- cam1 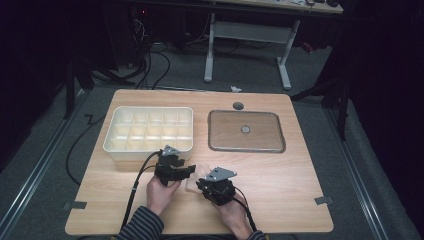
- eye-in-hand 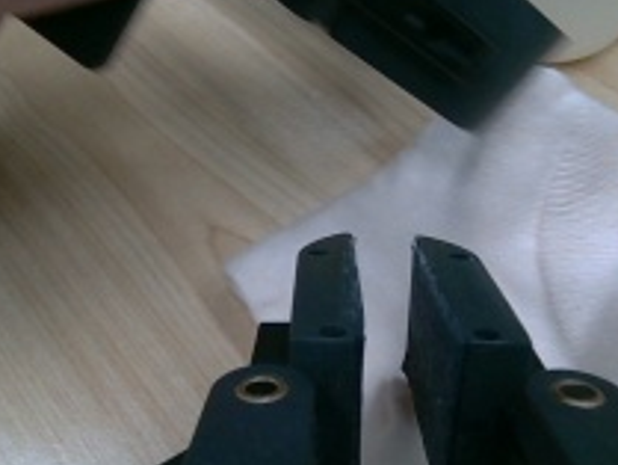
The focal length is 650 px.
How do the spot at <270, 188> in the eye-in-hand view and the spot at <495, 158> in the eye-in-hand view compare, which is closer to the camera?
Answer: the spot at <495, 158> in the eye-in-hand view
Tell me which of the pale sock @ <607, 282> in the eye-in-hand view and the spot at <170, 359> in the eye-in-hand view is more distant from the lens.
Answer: the spot at <170, 359> in the eye-in-hand view
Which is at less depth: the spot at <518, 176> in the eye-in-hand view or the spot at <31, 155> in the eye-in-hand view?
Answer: the spot at <518, 176> in the eye-in-hand view
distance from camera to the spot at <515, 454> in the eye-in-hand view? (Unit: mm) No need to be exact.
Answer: 70 millimeters
